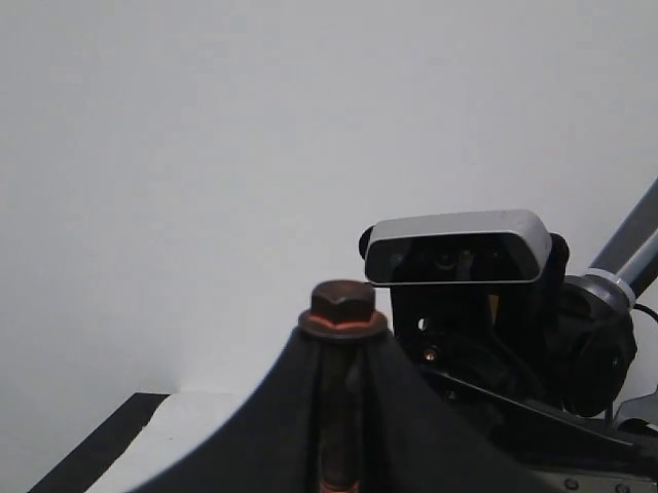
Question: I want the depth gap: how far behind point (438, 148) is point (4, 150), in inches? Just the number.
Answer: 5.4

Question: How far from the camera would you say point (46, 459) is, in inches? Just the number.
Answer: 37.2

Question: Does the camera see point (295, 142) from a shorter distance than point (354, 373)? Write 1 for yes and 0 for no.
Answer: 0

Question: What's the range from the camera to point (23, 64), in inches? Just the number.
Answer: 26.6

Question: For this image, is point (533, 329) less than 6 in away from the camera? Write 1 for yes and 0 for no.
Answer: 0

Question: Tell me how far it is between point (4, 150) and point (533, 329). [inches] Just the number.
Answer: 30.2

